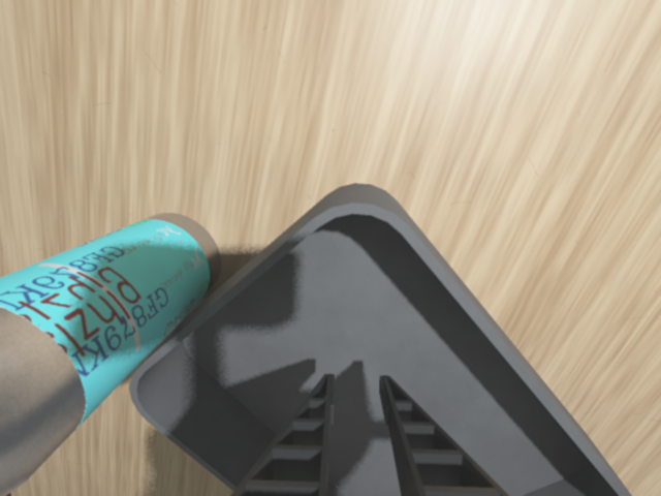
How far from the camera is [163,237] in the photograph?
0.152 m

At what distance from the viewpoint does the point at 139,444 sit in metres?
0.247

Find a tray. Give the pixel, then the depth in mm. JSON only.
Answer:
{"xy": [357, 335], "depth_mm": 192}

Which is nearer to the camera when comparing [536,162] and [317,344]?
[536,162]

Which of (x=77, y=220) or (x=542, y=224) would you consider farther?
(x=77, y=220)

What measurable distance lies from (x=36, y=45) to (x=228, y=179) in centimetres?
10.9

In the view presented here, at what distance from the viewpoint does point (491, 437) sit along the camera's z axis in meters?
0.208

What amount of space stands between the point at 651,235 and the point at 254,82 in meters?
0.206

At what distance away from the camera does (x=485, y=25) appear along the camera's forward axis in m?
0.136

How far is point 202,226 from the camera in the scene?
0.180 metres

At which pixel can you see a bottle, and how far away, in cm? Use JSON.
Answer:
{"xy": [90, 329], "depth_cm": 10.0}

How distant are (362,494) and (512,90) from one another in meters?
0.275

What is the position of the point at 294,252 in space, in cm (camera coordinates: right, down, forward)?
(-2.0, 0.3, 17.7)

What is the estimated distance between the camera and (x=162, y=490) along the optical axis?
264mm

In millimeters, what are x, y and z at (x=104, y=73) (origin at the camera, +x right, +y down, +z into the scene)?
(-110, -85, 158)

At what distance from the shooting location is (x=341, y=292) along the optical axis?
18.3cm

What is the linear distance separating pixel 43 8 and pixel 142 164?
7.8cm

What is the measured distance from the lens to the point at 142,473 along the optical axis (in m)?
0.259
